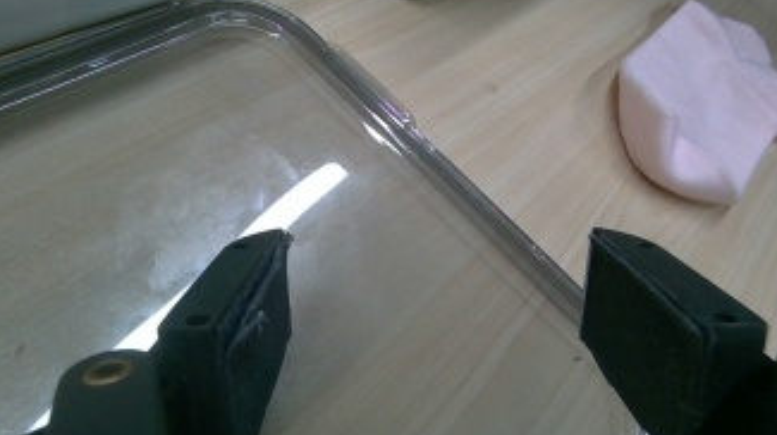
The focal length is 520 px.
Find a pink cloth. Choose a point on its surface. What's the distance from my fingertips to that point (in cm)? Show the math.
Where the fingertips would meet: pixel (435, 261), depth ≈ 11.2 cm
Pink cloth: pixel (708, 103), depth ≈ 25.4 cm
Ahead = object depth - fingertip depth = 25.4 - 11.2 = 14.2 cm
Right of the fingertips ≈ 14.9 cm
Down from the fingertips ≈ -6.9 cm
Straight-line distance = √(ahead² + right² + down²) = √(14.2² + 14.9² + (-6.9)²) = 21.7 cm
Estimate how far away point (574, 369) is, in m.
0.155
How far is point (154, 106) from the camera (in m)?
0.145
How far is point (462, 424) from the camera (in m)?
0.135
